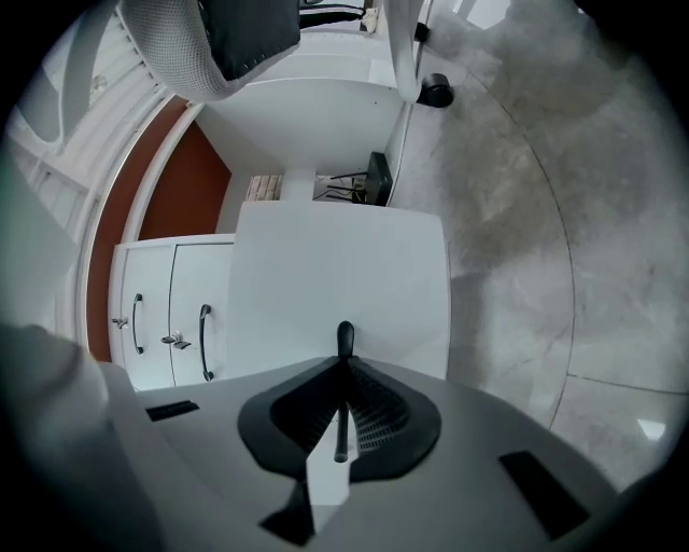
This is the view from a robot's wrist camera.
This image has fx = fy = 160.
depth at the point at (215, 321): 7.4 inches
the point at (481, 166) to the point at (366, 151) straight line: 21.9 inches
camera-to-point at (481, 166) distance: 6.3 inches
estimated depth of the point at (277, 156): 22.6 inches
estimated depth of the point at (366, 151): 22.3 inches
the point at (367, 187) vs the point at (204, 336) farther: The point at (367, 187)
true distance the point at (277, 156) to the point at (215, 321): 27.8 inches
